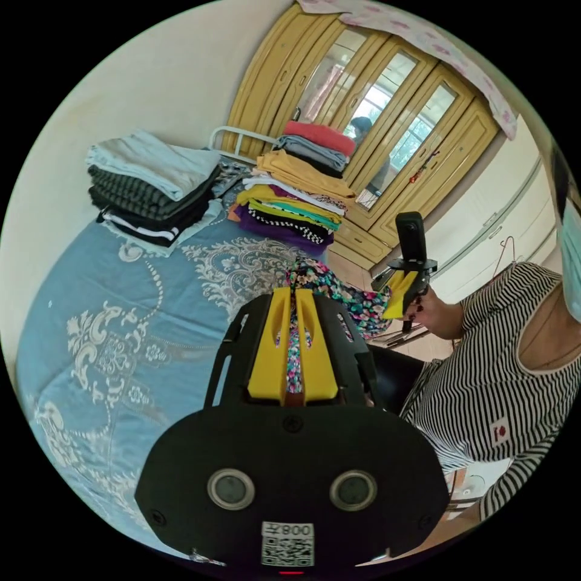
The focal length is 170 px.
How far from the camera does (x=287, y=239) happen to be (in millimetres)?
843

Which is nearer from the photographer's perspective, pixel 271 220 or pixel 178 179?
pixel 178 179

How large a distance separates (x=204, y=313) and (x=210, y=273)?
0.172m

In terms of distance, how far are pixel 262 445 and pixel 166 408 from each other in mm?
585

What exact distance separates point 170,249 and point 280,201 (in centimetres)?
52.6

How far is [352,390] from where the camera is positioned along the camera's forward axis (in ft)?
0.202

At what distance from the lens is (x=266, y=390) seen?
0.203ft

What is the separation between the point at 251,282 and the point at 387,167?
1.839m

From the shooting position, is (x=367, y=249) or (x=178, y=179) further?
(x=367, y=249)

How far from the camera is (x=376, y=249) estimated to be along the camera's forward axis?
213.6 cm

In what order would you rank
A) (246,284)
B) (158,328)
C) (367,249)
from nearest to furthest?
(158,328) < (246,284) < (367,249)

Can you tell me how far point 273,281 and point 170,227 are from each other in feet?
1.591

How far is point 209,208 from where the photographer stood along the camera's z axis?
29.60 inches

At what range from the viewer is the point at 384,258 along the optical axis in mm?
2203

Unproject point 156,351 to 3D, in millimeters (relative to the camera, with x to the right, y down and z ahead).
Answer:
(-426, 177, 410)

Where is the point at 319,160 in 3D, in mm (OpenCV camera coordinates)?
(172, -887, 912)

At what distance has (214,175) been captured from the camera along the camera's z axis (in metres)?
0.664

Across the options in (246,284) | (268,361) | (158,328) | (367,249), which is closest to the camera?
(268,361)

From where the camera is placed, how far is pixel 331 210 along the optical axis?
0.721 metres

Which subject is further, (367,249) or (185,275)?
(367,249)

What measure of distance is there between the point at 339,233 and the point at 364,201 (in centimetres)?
51.7

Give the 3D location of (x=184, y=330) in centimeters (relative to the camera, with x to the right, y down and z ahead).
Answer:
(-35.5, 11.4, 48.2)

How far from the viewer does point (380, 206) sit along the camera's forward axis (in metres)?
1.652
